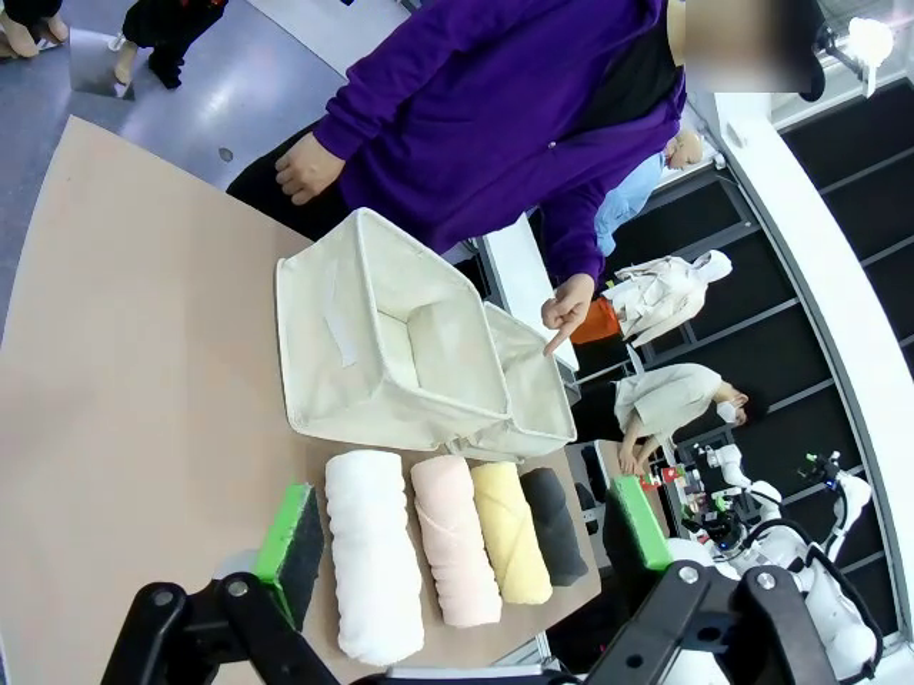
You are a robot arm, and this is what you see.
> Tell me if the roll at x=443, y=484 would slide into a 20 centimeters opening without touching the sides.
yep
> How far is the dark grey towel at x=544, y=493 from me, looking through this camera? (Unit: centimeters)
89.0 centimeters
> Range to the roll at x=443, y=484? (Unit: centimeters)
61.8 centimeters
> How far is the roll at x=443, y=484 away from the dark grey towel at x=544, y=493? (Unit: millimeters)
335 millimeters
